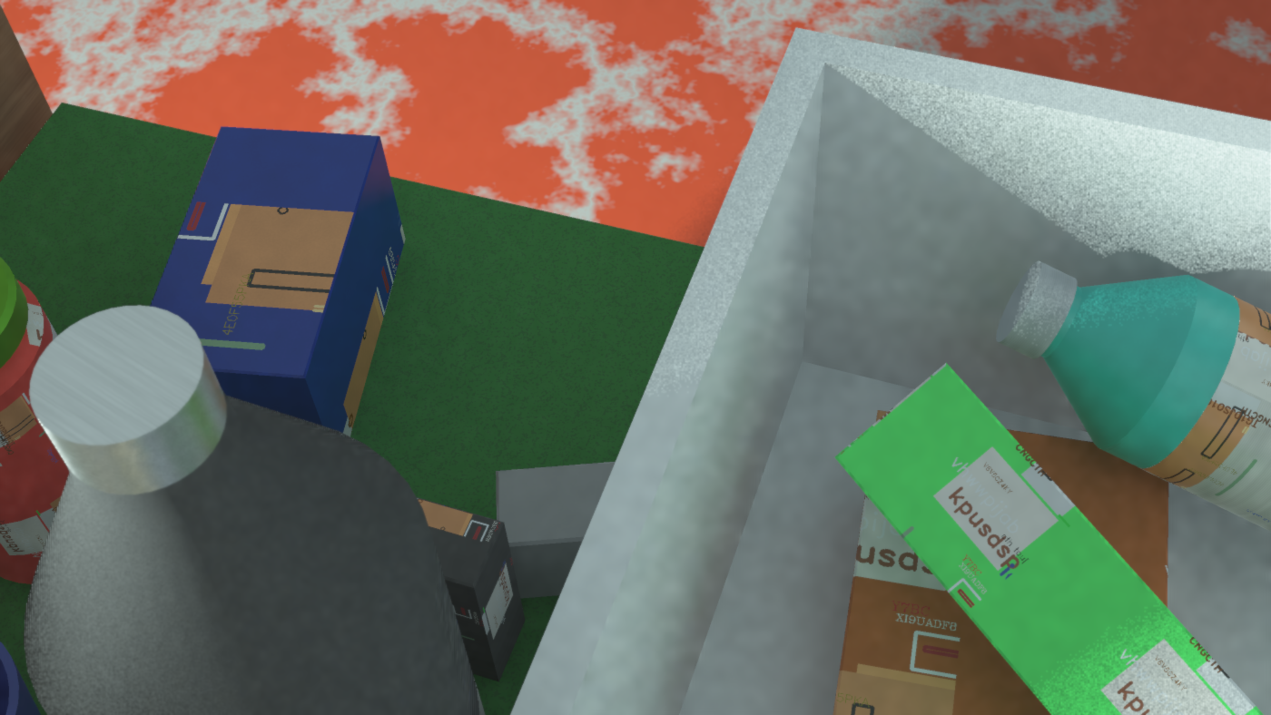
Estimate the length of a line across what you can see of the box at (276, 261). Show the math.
Physical size ≈ 9.5 cm
Opposite edges: (178, 234), (390, 293)
Size in pixels = √((390 − 178)² + (293 − 234)²) = 220 px
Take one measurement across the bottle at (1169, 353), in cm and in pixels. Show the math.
Physical size ≈ 6.2 cm
Opposite edges: (1119, 457), (1204, 282)
Size in pixels = √((1204 − 1119)² + (457 − 282)²) = 195 px
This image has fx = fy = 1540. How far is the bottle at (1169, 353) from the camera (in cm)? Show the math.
Depth = focal length × physical size / size in pixels = 1540 × 6.2 / 195 = 49.0 cm
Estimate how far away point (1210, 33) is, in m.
1.73
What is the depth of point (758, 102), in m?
1.69
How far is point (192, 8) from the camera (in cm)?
182.3
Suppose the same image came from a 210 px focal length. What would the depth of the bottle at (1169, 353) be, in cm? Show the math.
Depth = focal length × physical size / size in pixels = 210 × 6.2 / 195 = 6.7 cm
